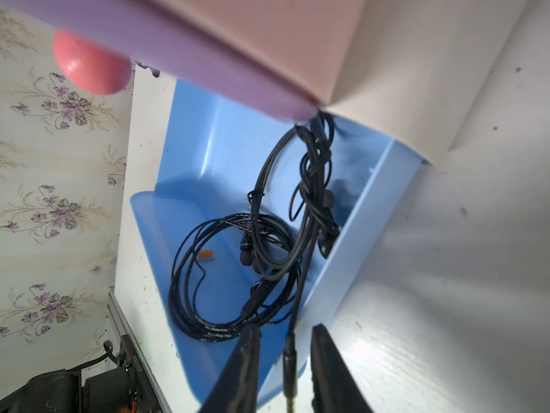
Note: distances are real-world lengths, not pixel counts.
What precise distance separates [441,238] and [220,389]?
10.1 cm

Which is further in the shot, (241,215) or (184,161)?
(184,161)

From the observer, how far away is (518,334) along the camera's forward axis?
8.2cm

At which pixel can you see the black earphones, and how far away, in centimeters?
[314, 168], 11.2 centimeters

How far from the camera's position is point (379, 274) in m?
0.118

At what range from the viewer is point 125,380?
37.0 cm

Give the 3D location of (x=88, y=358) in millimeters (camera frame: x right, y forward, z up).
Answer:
(-482, 610, -365)

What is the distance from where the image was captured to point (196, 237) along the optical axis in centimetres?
18.4

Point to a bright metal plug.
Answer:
[289, 357]

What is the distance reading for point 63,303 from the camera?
0.567 metres

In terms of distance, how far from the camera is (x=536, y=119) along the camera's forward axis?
0.080m

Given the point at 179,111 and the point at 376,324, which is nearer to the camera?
the point at 376,324

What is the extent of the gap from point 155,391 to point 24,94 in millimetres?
604

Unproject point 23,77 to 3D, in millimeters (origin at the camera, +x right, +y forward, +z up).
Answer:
(-521, 491, 248)

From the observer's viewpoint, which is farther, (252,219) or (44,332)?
(44,332)

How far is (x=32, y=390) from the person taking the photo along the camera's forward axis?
306 millimetres

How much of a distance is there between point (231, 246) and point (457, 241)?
0.158 metres

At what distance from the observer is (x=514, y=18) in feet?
0.270

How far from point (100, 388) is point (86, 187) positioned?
1.385ft
